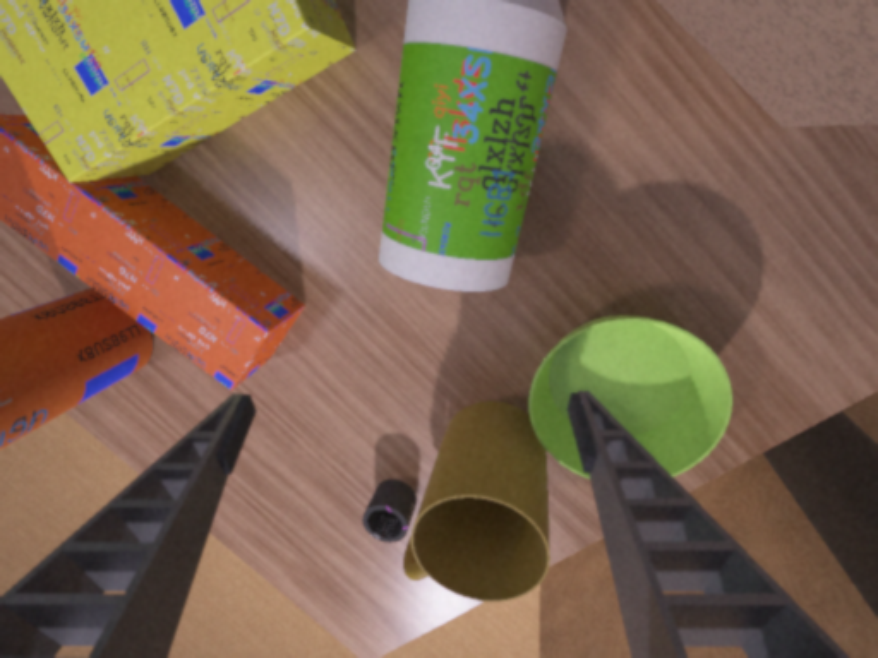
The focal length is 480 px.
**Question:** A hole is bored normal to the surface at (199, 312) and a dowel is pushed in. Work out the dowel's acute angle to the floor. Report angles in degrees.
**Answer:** 90

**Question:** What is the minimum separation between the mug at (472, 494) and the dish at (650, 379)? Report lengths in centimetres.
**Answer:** 0.7

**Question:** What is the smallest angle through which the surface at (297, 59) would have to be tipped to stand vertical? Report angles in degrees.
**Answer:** 0

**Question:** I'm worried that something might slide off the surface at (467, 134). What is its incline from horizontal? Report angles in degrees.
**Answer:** 8

